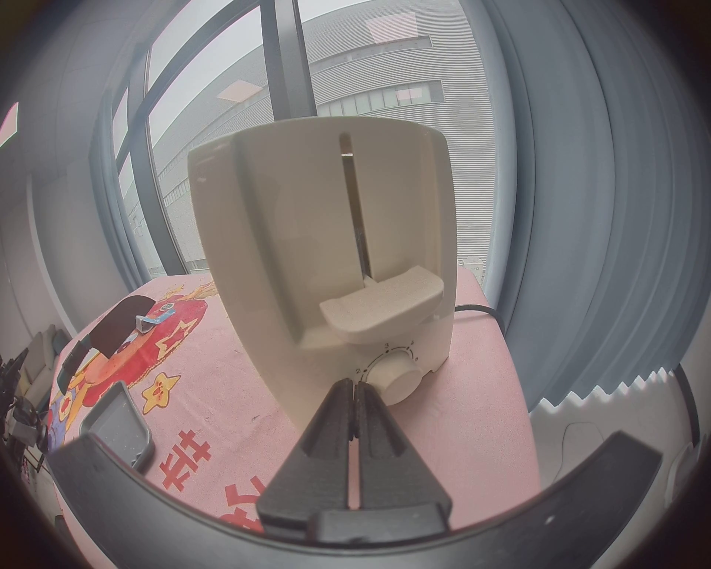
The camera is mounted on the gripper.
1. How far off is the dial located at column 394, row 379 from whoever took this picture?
About 8.8 cm
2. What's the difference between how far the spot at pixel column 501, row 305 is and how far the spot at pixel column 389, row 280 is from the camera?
About 35.4 cm
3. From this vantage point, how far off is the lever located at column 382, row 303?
About 7.4 cm
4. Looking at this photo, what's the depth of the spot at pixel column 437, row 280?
About 8.4 cm
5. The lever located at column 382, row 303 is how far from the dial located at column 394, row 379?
About 4.3 cm
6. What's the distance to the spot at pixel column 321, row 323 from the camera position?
About 8.1 cm
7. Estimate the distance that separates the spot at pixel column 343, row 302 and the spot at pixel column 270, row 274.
About 3.0 cm
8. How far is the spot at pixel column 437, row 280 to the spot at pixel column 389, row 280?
About 2.3 cm
